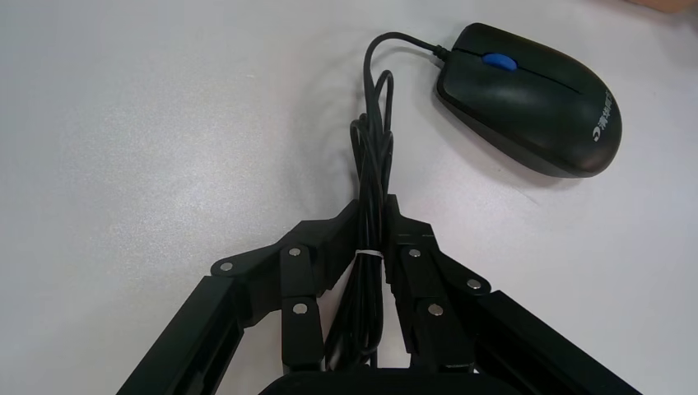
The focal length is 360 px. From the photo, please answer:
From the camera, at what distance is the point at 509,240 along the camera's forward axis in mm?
200

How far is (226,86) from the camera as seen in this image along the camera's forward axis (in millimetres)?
180

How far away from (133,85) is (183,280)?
0.318ft

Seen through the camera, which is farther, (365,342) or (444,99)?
(444,99)

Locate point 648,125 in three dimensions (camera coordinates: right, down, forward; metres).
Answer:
(0.195, -0.050, 0.233)

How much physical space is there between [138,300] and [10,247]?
2.26 inches

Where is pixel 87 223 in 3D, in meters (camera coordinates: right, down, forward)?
(-0.118, 0.010, 0.159)

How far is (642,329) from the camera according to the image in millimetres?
204

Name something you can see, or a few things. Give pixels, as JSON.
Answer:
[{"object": "mouse wire", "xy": [371, 178]}]

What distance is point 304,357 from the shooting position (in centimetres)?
7.5

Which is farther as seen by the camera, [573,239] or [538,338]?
[573,239]

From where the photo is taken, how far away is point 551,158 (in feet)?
0.629

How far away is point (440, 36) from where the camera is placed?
0.682 feet

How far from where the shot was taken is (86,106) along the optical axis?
0.546 ft

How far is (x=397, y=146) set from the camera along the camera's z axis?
0.633ft

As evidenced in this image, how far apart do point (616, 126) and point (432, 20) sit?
116 millimetres

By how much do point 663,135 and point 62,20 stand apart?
1.161ft

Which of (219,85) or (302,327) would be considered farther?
(219,85)
